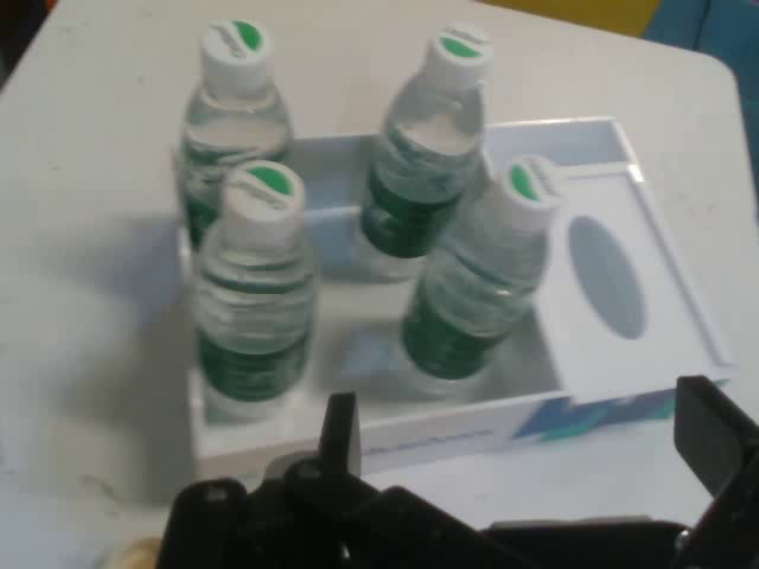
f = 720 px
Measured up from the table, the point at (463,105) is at 6.4 in.
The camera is 16.4 in above the table.
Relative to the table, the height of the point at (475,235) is 6.1 in.
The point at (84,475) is 0.0 in above the table.
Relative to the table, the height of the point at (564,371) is 2.9 in.
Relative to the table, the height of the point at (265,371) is 3.1 in.
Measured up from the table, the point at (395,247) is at 1.9 in.
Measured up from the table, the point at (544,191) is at 7.5 in.
